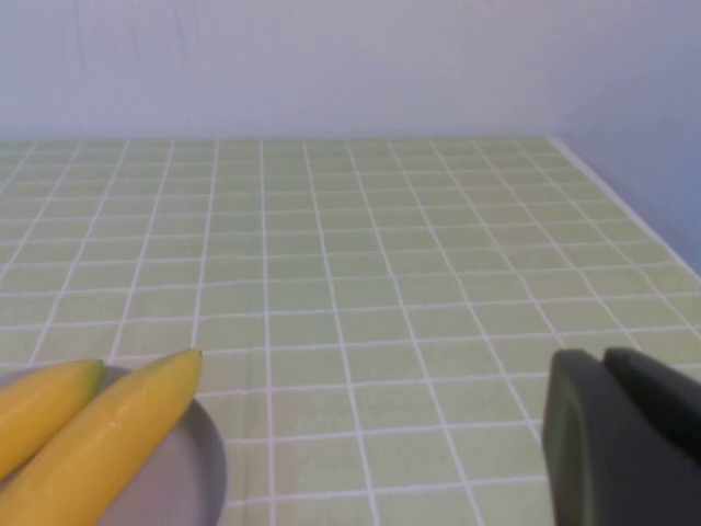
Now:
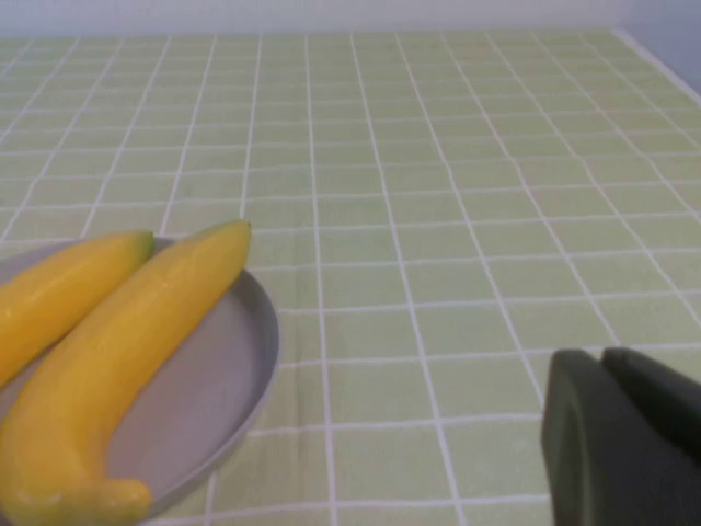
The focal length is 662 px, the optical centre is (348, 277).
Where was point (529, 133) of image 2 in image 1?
[471, 245]
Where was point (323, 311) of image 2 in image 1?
[273, 441]
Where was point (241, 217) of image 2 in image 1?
[193, 341]
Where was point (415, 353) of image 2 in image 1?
[362, 485]
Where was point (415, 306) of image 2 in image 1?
[363, 433]
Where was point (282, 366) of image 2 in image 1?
[229, 503]
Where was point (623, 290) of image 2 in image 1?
hidden
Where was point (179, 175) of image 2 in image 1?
[132, 292]
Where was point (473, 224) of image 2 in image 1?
[419, 342]
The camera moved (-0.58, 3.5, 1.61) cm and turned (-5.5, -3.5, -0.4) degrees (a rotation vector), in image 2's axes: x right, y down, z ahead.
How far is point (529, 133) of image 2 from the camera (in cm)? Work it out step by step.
Match in image 1: (471, 245)
Lens distortion: small
With the camera's turn undone = (471, 245) rotated by (5.5, 3.5, 0.4) degrees = (515, 181)
Disparity in y = 181 - 133 = 48 px
Pixels from centre = 181 - 277 = -96 px
Depth = (focal length * move down - pixels from centre * move ahead) / disparity = (662 * 3.5 - (-96) * 1.61) / 48 = (2317 - (-154.56)) / 48 = 2471.56 / 48 = 51.5 cm
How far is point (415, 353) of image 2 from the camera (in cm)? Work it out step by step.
Match in image 1: (362, 485)
Lens distortion: small
With the camera's turn undone = (362, 485) rotated by (5.5, 3.5, 0.4) degrees = (401, 418)
Disparity in y = 418 - 353 = 65 px
Pixels from centre = 418 - 277 = 141 px
Depth = (focal length * move down - pixels from centre * move ahead) / disparity = (662 * 3.5 - 141 * 1.61) / 65 = (2317 - 227.01) / 65 = 2089.99 / 65 = 32.2 cm
